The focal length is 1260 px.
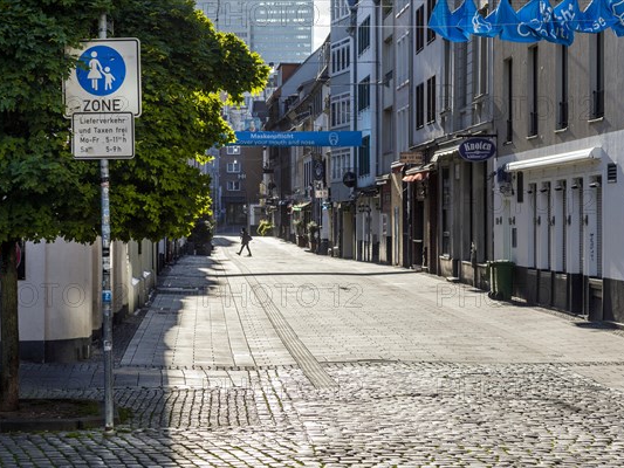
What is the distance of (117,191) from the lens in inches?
476

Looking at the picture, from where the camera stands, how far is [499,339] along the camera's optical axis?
66.8 feet

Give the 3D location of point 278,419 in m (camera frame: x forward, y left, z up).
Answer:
(11.98, 0.32, -1.77)

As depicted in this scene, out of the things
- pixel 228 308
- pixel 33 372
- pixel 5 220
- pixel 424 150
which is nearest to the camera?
pixel 5 220

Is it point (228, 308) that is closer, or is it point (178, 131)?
point (178, 131)

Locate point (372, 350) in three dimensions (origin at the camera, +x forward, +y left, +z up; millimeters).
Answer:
(18543, -898, -1719)

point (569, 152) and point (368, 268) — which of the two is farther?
point (368, 268)

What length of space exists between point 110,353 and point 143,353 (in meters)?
6.92

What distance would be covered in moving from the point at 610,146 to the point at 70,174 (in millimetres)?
13802

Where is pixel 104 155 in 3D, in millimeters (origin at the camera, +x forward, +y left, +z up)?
(11156, 1838, 701)

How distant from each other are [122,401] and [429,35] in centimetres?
3171

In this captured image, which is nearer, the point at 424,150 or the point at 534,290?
the point at 534,290

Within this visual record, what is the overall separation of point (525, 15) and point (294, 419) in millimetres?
11271

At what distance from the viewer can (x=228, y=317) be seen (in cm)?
2519

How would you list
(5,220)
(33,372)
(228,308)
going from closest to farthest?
(5,220) → (33,372) → (228,308)

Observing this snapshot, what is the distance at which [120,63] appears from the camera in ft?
37.3

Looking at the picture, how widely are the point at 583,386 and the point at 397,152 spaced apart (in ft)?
121

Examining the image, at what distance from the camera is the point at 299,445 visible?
1037 cm

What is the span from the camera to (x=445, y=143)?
126 ft

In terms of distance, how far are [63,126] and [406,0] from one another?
124 feet

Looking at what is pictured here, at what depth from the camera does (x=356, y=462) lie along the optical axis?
9452mm

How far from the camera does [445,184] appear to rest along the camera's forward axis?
39.8 meters

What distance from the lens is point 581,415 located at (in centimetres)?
1218
